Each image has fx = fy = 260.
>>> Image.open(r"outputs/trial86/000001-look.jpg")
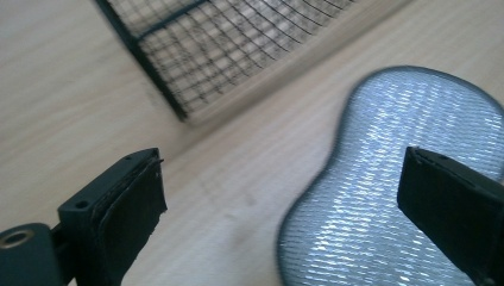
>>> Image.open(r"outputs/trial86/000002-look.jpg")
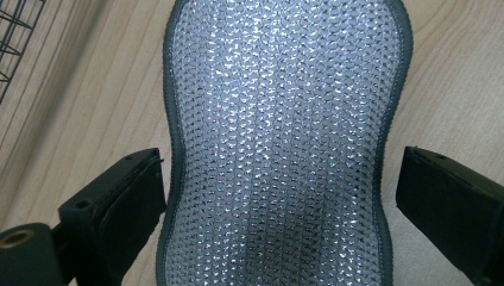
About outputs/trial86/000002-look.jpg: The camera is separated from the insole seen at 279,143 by 0.096 m.
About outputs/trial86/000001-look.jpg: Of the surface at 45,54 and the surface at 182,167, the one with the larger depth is the surface at 45,54.
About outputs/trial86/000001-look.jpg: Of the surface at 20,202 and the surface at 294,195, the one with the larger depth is the surface at 20,202.
